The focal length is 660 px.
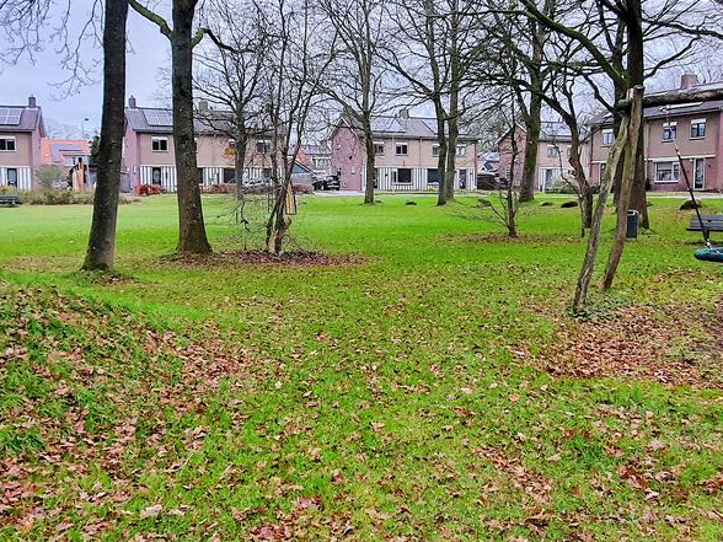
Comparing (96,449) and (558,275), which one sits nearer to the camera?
(96,449)

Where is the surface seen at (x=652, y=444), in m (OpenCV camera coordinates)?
(2.04, 1.22, 4.69)

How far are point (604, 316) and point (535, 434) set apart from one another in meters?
3.93

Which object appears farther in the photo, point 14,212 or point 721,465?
point 14,212

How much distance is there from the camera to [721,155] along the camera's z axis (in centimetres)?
4453

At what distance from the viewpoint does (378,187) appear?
214ft

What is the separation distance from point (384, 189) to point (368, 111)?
30.8m

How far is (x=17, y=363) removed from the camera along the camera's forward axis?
5096 millimetres

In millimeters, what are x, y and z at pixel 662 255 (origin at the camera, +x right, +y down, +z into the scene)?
(6198, -338, 13692)

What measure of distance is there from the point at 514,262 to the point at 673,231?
751 cm

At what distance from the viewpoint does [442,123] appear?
31910 millimetres

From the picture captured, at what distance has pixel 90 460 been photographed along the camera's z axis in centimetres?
441

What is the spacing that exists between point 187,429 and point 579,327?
16.1 ft

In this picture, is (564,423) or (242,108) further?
(242,108)

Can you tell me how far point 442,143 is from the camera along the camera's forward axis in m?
32.6

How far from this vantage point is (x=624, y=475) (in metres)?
4.29

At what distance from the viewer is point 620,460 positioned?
4.48 m

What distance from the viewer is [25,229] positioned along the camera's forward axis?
21328 mm

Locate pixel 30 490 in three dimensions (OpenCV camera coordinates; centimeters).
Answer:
(-199, 132, 392)

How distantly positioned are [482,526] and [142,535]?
1887mm

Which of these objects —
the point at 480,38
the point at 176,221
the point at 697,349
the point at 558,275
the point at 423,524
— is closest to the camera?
the point at 423,524

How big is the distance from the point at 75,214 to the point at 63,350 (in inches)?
1054

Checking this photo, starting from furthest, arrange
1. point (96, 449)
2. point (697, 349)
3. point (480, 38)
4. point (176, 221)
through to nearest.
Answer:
1. point (176, 221)
2. point (480, 38)
3. point (697, 349)
4. point (96, 449)
